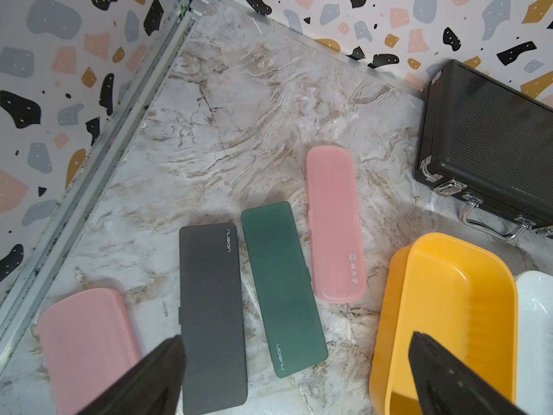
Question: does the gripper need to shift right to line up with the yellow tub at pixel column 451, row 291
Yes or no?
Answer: yes

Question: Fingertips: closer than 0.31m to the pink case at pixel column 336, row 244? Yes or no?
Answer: yes

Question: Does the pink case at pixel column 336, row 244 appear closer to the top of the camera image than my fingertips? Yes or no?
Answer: yes

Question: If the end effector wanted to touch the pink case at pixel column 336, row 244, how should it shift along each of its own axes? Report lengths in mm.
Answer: right: 57mm, down: 96mm, forward: 218mm

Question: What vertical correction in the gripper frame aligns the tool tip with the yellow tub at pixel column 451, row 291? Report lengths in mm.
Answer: down: 174mm

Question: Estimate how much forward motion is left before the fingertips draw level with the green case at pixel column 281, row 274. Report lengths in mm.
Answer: 172mm

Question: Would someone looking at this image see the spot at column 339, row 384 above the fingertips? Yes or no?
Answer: no

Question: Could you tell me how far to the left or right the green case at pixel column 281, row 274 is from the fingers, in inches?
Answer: left: 0.8in

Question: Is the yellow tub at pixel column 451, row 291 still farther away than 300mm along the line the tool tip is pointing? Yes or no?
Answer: no

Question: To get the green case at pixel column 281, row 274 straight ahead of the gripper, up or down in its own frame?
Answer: down

